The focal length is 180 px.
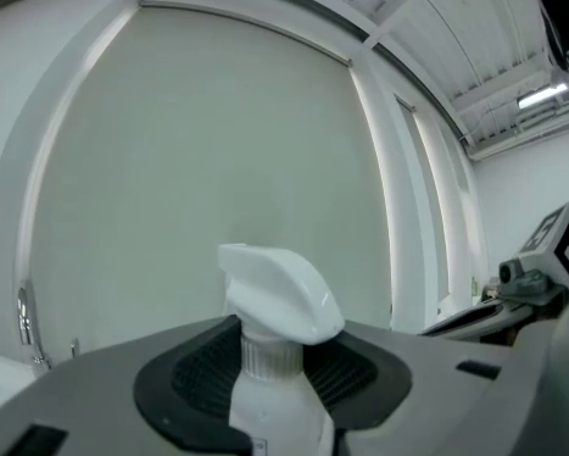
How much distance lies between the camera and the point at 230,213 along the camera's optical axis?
0.59 m

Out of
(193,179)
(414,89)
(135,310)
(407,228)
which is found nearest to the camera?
(135,310)

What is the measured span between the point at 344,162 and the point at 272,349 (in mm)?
964

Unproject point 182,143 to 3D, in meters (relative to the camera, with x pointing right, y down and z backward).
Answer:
(-0.349, -0.295, -0.548)

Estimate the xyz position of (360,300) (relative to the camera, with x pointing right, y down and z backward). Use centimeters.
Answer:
(35.8, 34.0, -80.4)

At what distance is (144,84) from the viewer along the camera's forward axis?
1.635 feet

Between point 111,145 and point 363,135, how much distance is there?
126.6cm

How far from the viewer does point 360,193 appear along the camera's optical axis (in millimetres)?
917

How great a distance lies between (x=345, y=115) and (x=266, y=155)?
26.57 inches

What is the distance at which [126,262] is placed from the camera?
1.380 feet

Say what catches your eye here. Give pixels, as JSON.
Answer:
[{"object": "spray bottle", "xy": [277, 407]}]

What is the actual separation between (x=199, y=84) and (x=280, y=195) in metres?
0.59

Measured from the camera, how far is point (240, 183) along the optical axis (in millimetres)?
625

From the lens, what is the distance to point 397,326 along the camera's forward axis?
2.957ft

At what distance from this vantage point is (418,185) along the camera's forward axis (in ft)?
3.12

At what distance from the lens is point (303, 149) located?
2.585 ft

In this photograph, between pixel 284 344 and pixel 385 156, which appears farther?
pixel 385 156

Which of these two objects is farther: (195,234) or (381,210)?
(381,210)
